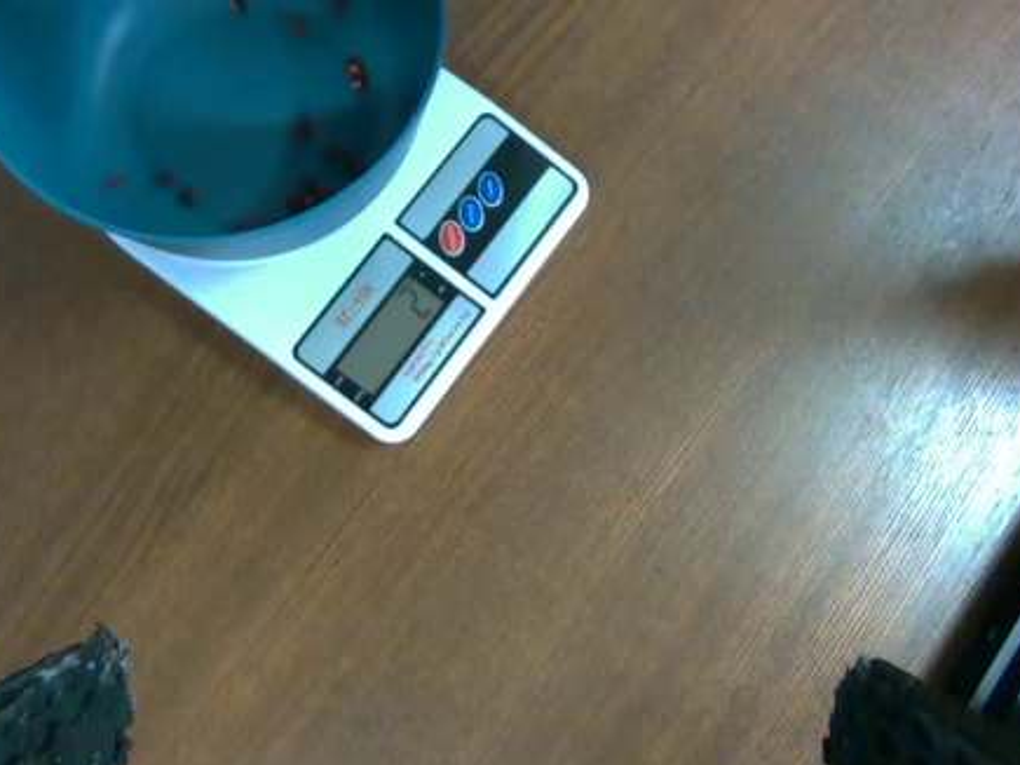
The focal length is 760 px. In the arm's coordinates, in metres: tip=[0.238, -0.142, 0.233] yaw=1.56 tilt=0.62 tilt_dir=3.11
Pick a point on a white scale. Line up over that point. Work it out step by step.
White scale: pixel (376, 308)
Spot straight below the gripper: (480, 592)
Offset right in the picture ≈ -0.046 m
Offset up in the picture ≈ 0.121 m
Picture right, in the arm's axes = (cos(yaw), sin(yaw)) = (cos(1.56), sin(1.56)) = (0.011, 1.000)
Picture up, in the arm's axes = (-sin(yaw), cos(yaw)) = (-1.000, 0.011)
Move = offset right × picture right + offset up × picture up = -0.046 × (0.011, 1.000) + 0.121 × (-1.000, 0.011) = (-0.122, -0.045) m
Goal = tip + move = (0.238, -0.142) + (-0.122, -0.045) = (0.116, -0.187) m
Distance to move = √((-0.122)² + (-0.045)²) = 0.130 m
Lined up already (within 0.02 m)? 0.130 ≥ 0.02, so no
